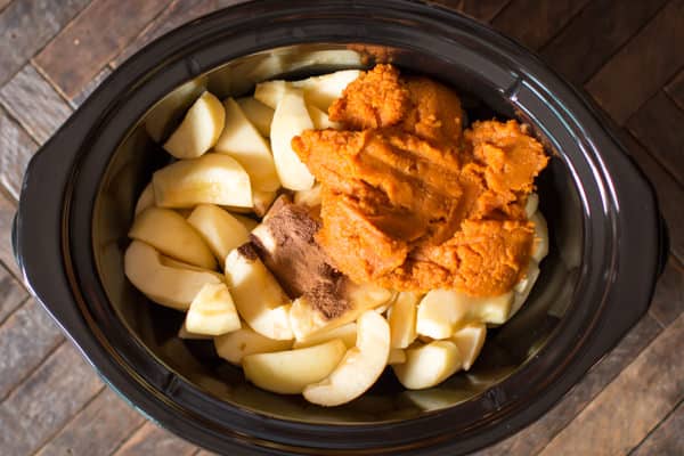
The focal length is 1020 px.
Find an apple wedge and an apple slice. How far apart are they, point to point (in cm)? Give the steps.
Apple wedge: at (293, 367), depth ≈ 63.1 cm
Apple slice: at (320, 323), depth ≈ 62.5 cm
Offset across the image ≈ 3.3 cm
Depth offset = 63.1 - 62.5 = 0.6 cm
Distance = √(offset across the image² + depth offset²) = √(3.3² + 0.6²) = 3.4 cm
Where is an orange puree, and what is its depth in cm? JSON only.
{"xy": [422, 188], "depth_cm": 60.5}
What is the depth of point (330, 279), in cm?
63.3
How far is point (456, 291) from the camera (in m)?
0.630
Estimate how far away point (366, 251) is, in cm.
59.9
